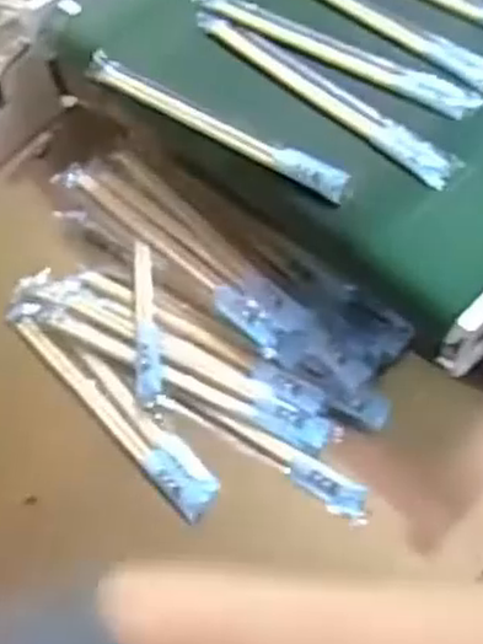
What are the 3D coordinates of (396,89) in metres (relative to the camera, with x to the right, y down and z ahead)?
(0.104, -0.156, 0.579)

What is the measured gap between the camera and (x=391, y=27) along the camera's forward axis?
0.610m

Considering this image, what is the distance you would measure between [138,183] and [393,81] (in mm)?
207

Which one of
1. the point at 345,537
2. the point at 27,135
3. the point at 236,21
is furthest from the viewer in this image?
the point at 27,135

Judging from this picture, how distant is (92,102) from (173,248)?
204mm

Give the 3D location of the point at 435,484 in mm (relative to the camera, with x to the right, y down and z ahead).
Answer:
(124, 103, 565)

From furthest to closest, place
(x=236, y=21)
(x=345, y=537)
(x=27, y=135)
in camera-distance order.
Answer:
(x=27, y=135), (x=236, y=21), (x=345, y=537)

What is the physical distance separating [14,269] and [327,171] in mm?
268

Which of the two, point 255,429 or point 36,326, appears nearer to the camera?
point 255,429

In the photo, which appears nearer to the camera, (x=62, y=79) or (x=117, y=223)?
(x=117, y=223)

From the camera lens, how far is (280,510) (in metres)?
0.571

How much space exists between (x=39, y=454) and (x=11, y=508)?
3.7 cm

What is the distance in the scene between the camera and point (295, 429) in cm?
57.8

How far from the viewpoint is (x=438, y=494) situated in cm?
56.0

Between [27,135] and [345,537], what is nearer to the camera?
[345,537]

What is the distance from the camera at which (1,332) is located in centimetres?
64.5

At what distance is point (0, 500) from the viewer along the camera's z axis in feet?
1.939

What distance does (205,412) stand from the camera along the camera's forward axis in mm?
591

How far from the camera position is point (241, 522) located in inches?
22.74

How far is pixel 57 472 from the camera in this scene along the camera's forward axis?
0.599m

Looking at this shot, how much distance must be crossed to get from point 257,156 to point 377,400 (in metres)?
0.175

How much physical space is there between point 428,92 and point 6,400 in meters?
0.348

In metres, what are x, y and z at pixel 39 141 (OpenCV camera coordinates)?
(-0.167, -0.150, 0.743)
